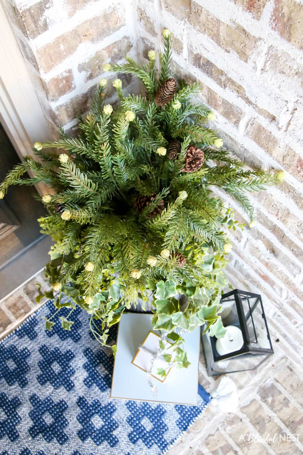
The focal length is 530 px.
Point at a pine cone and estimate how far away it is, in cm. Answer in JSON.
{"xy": [147, 202], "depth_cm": 119.7}
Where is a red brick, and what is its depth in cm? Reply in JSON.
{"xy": [78, 38], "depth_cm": 116.9}
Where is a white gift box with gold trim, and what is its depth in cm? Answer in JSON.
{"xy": [137, 375], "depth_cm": 148.5}
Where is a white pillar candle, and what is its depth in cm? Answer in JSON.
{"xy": [230, 341], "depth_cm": 145.6}
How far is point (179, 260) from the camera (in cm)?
115.9
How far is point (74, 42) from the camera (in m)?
1.167
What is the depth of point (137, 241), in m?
1.198
